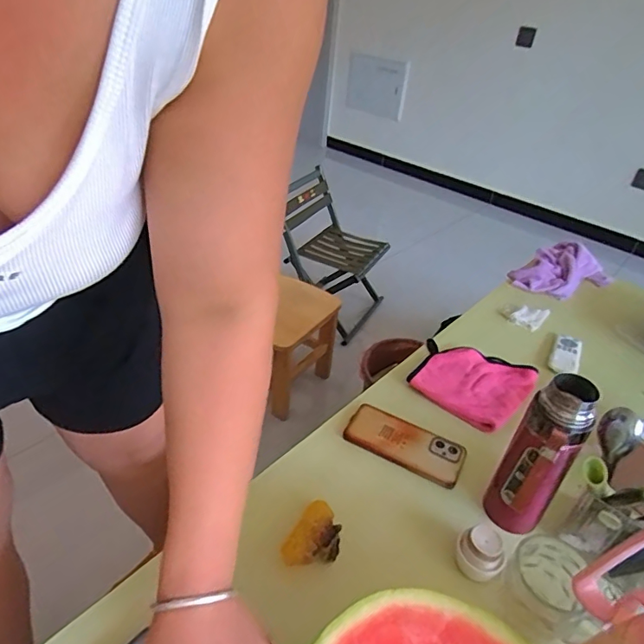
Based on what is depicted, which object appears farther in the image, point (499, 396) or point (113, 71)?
point (499, 396)

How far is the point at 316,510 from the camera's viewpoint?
1.860 feet

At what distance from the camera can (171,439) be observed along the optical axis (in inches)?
14.64

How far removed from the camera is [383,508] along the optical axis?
2.045 ft

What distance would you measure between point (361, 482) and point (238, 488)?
1.029 feet

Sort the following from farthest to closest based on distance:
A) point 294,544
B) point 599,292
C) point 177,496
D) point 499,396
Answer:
point 599,292 → point 499,396 → point 294,544 → point 177,496

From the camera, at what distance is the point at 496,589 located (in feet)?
1.767

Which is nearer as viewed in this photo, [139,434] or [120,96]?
[120,96]

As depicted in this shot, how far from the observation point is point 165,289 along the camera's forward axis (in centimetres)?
35.7

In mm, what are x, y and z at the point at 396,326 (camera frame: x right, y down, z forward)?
(278, 18, 1789)

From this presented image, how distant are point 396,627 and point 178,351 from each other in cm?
27.5

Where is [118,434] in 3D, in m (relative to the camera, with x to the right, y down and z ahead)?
(-0.283, 0.156, 0.670)

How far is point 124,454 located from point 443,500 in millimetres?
449

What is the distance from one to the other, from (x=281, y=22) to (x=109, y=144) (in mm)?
104

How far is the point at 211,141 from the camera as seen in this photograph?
0.268 m

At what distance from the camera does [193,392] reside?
1.175 ft

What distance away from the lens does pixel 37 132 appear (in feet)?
0.793

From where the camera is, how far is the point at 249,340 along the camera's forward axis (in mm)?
359

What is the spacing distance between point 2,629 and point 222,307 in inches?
27.09

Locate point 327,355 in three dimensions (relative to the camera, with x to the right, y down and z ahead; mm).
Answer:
(16, 97, 1410)

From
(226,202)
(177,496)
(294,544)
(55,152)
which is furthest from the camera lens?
(294,544)

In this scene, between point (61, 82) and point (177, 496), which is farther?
point (177, 496)

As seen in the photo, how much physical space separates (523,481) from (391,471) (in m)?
0.171
